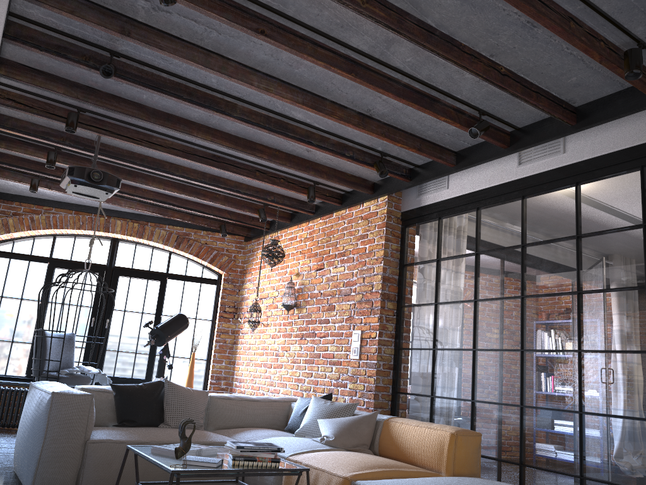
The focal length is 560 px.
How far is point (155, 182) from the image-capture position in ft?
18.7

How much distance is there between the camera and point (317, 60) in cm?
315

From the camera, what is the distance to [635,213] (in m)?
3.42

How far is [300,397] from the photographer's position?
16.4 feet

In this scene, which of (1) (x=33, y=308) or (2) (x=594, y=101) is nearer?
(2) (x=594, y=101)

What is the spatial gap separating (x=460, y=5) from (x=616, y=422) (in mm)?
2496

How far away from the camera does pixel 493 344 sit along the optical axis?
162 inches

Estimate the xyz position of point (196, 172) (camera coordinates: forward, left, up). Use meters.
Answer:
(5.42, 1.23, 0.72)

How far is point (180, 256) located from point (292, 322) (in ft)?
7.40

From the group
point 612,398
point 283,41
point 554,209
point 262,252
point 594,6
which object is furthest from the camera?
point 262,252

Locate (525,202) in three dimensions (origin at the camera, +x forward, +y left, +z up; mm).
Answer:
(4122, -1490, 322)

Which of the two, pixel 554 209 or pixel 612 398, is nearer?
pixel 612 398

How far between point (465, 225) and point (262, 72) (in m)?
2.08

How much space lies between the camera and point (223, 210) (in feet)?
21.8

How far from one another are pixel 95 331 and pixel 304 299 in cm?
292

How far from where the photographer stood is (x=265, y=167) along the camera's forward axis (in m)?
5.16

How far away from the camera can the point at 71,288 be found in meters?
5.81

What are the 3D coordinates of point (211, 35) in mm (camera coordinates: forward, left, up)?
(3206, 642, 1209)

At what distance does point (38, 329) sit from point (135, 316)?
39.6m

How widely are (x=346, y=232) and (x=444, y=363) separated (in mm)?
1750

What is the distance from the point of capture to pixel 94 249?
1681 inches

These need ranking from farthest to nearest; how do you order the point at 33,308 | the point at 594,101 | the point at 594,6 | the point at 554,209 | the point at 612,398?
the point at 33,308, the point at 554,209, the point at 594,101, the point at 612,398, the point at 594,6

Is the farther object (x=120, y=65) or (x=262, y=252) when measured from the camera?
(x=262, y=252)
